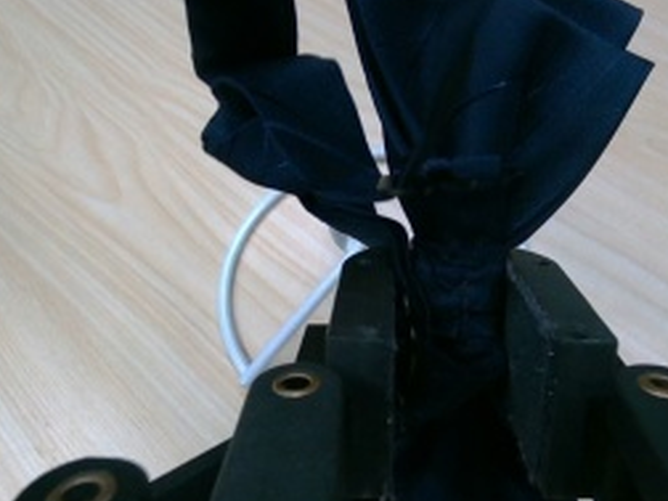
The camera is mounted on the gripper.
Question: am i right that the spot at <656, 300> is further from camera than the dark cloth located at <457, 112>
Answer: yes

